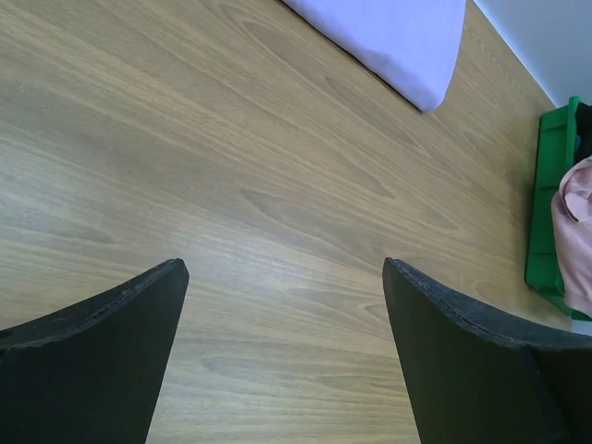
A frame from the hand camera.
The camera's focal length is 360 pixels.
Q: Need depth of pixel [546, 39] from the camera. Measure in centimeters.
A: 62.6 cm.
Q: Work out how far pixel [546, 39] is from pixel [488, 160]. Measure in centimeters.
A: 27.4 cm.
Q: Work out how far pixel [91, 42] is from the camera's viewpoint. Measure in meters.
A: 0.242 m.
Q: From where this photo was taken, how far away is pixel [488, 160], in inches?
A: 21.9 in.
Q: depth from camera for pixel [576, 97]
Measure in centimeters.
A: 64.2 cm.
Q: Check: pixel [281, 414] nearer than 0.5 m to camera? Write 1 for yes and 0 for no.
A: 1
